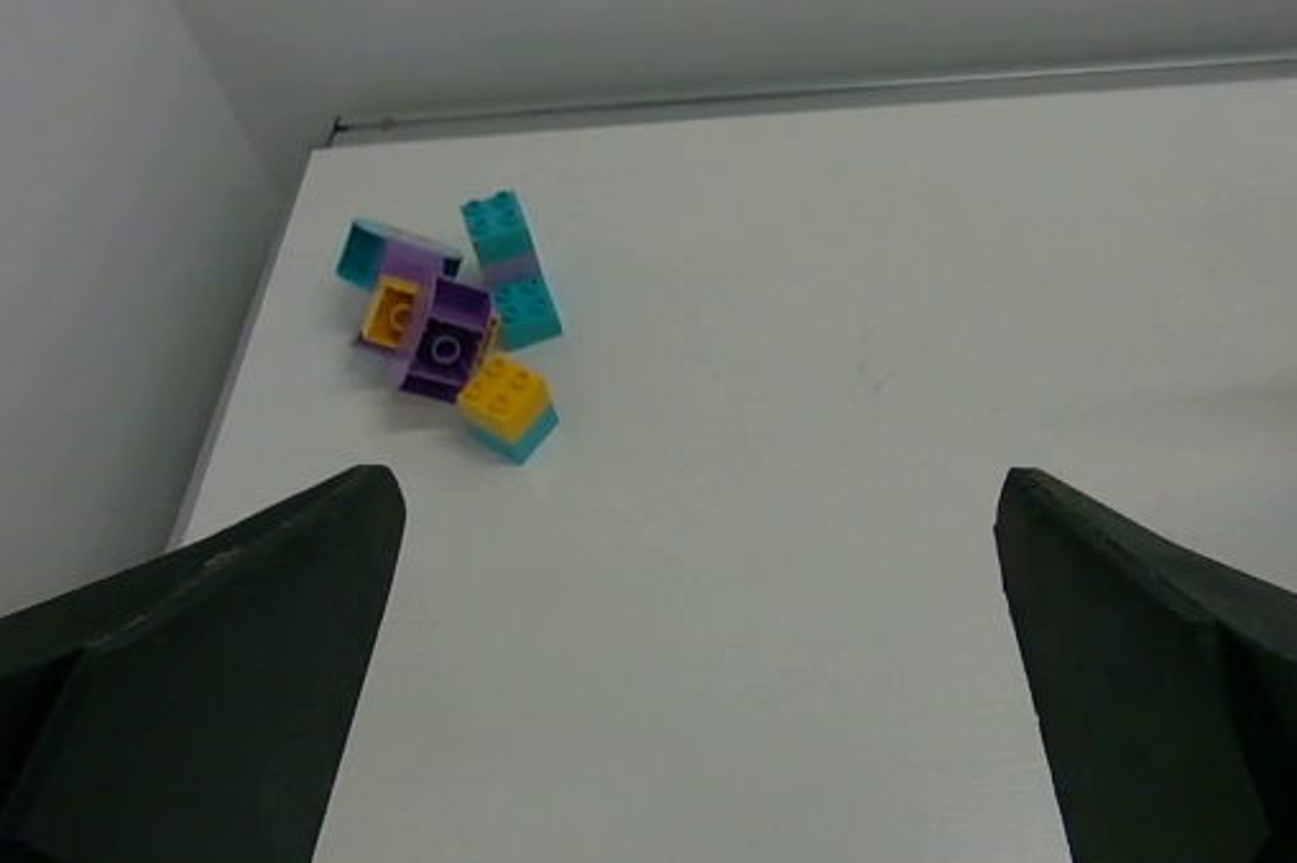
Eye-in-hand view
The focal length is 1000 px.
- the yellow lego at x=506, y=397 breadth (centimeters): 3.8
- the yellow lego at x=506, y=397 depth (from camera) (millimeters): 483
